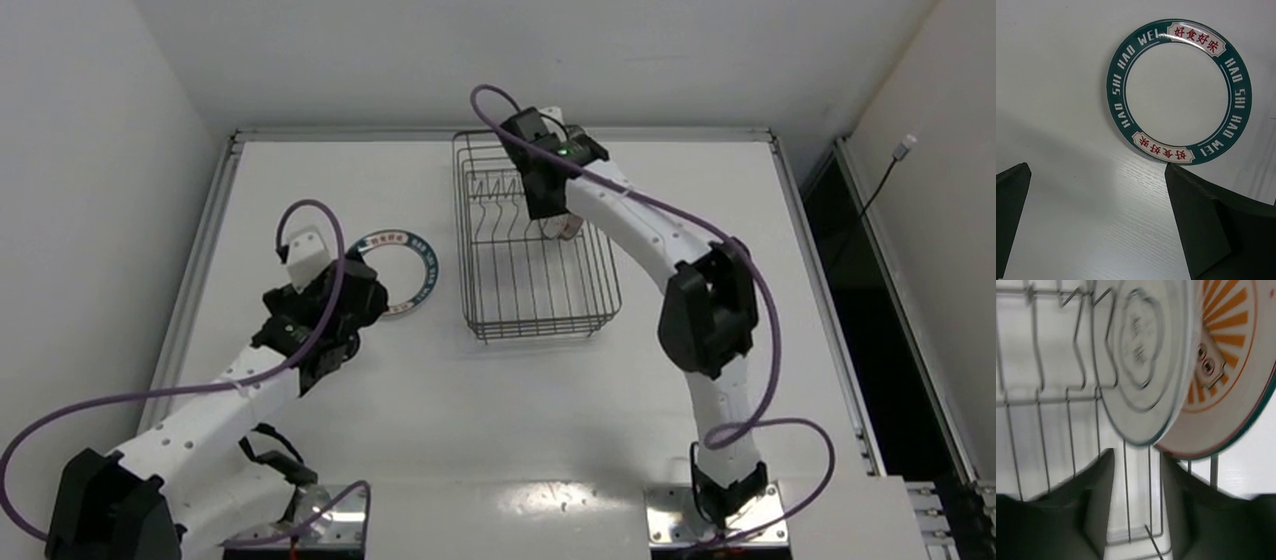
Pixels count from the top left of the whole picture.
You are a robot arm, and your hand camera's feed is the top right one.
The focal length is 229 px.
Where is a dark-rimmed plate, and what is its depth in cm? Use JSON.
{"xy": [1178, 91], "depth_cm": 28.5}
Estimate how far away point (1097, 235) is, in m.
0.262
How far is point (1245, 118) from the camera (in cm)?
27.6
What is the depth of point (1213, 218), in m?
0.086
